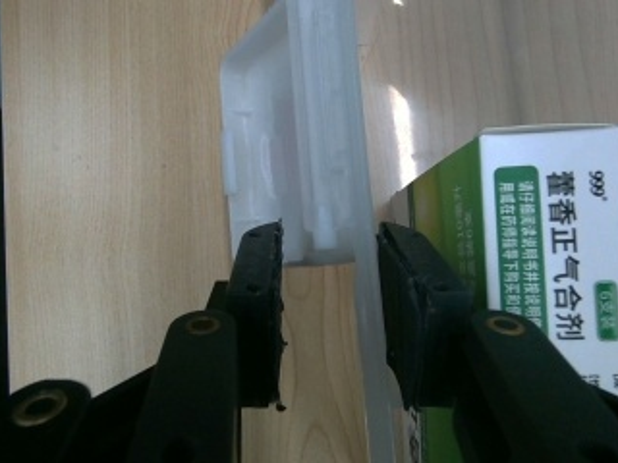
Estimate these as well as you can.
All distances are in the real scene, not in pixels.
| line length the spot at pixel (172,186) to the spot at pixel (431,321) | 5.6 inches |
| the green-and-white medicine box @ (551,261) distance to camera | 3.2 inches |
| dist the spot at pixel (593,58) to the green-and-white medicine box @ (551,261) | 5.8 inches |
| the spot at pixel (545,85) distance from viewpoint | 7.1 inches |
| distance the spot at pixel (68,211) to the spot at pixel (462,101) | 7.0 inches |
